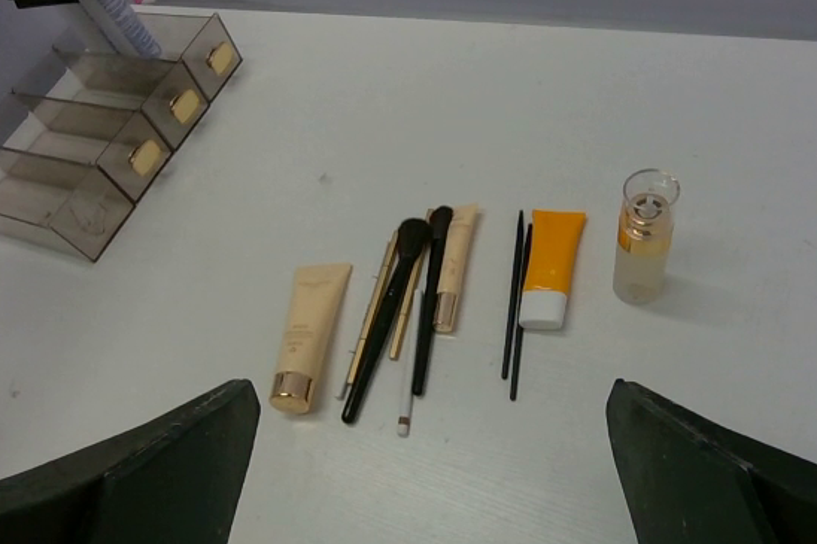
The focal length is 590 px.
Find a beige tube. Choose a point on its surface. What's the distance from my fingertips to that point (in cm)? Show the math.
Where the fingertips would meet: pixel (428, 390), depth ~ 14.9 cm
Beige tube: pixel (307, 333), depth ~ 47.4 cm
Forward = object depth - fingertip depth = 47.4 - 14.9 = 32.5 cm
Right of the fingertips ~ -9.7 cm
Down from the fingertips ~ -0.1 cm
Straight-line distance = sqrt(forward**2 + right**2 + down**2) = sqrt(32.5**2 + (-9.7)**2 + (-0.1)**2) = 33.9 cm
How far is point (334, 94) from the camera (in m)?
0.66
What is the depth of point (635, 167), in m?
0.52
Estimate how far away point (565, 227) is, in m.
0.49
